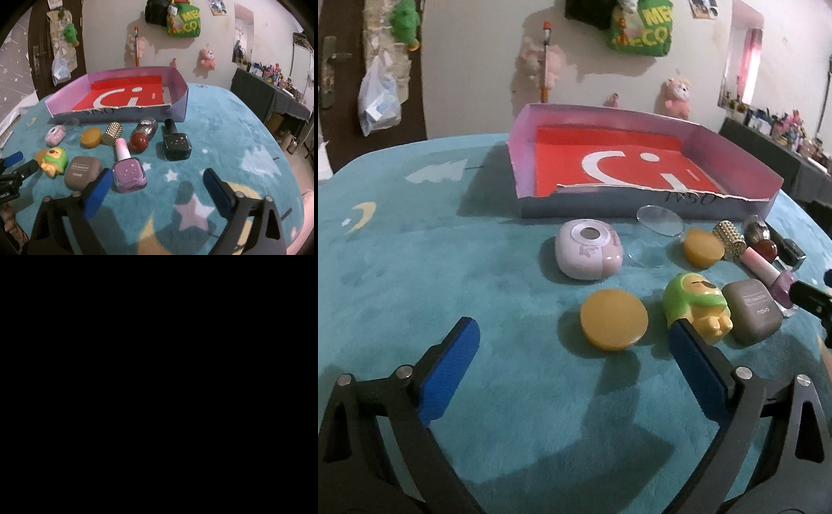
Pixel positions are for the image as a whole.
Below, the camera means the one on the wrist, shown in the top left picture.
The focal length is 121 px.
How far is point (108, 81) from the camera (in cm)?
35.4
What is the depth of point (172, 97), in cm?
30.6
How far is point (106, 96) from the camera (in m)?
0.320
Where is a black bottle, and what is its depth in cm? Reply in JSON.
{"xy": [177, 144], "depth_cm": 15.2}
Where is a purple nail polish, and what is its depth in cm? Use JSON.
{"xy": [128, 171], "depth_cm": 12.4}
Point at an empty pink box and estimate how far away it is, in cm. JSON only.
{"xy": [117, 94], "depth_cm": 32.8}
